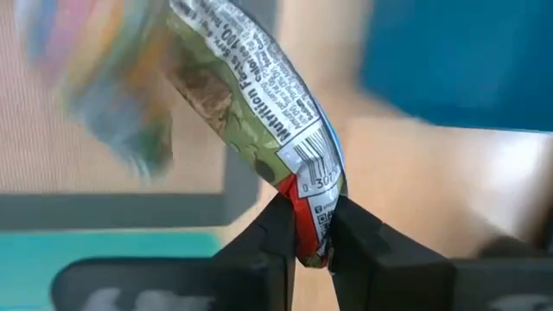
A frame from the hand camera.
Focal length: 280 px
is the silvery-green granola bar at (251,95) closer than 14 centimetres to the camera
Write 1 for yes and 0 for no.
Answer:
1
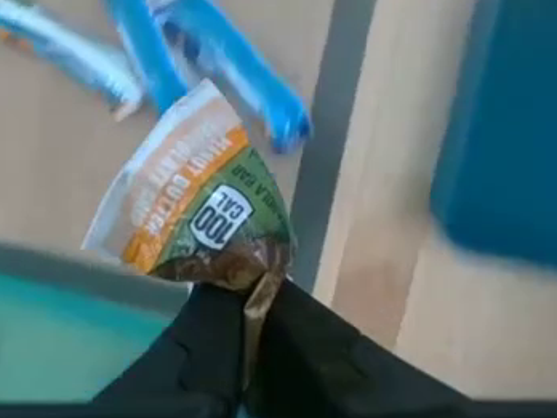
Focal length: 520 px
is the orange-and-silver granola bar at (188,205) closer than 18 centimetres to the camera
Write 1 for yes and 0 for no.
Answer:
1
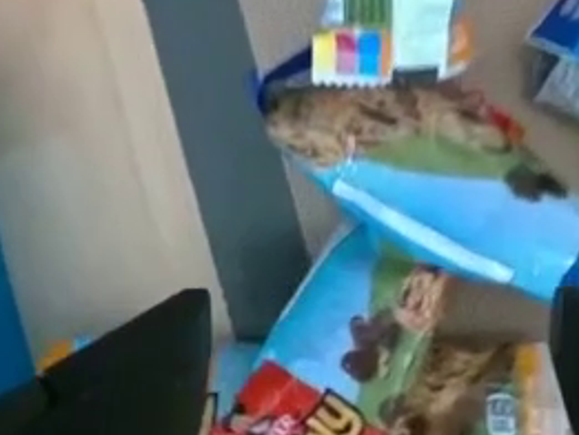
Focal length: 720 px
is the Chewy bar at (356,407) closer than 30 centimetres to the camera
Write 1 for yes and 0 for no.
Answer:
1
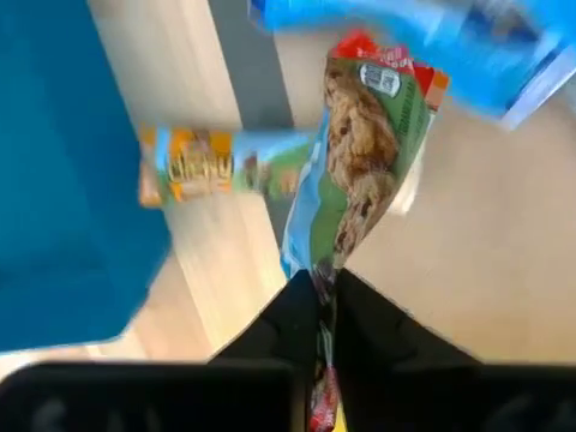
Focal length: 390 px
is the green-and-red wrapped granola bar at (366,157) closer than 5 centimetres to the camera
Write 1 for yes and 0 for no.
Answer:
0
